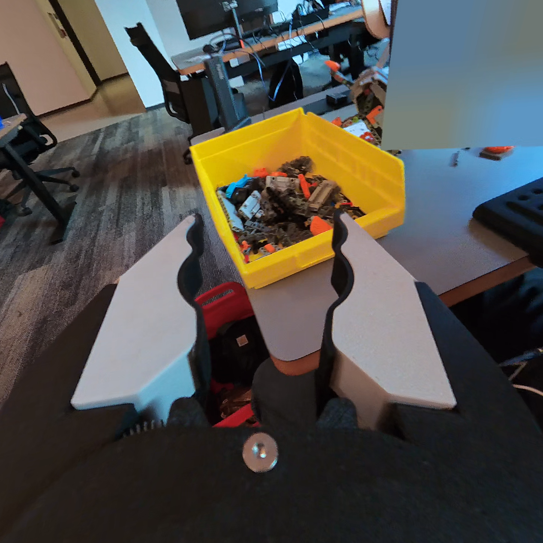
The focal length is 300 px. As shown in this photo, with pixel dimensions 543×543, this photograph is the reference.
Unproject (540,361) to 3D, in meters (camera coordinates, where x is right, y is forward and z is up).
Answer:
(0.332, 0.389, -0.108)

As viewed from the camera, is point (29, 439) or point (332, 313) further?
point (332, 313)

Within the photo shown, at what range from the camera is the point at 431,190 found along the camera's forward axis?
1.424ft

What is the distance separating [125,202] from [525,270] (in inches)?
96.51

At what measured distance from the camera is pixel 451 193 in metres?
0.42

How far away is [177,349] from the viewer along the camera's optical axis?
74 millimetres

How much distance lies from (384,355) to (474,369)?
1.9 cm

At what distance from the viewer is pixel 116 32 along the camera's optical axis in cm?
346.8

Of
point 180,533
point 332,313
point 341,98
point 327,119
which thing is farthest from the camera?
point 341,98

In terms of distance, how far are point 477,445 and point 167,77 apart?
268.6cm

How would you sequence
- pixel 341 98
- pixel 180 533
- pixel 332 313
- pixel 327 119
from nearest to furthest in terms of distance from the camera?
pixel 180 533 → pixel 332 313 → pixel 327 119 → pixel 341 98

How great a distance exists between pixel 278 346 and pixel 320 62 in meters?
4.45

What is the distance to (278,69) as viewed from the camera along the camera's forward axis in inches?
88.30

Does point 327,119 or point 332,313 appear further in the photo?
point 327,119

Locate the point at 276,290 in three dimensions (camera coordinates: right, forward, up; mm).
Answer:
(6, 371, -20)

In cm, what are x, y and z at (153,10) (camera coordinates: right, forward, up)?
(-147.7, 343.6, 327.0)

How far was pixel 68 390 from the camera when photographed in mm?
66

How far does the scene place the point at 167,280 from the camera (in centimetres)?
9.3

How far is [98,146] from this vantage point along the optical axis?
352.2 cm

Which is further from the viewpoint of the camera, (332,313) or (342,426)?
(332,313)

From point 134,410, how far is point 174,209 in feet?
6.92

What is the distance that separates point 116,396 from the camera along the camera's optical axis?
0.07 meters

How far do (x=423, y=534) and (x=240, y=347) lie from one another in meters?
0.99
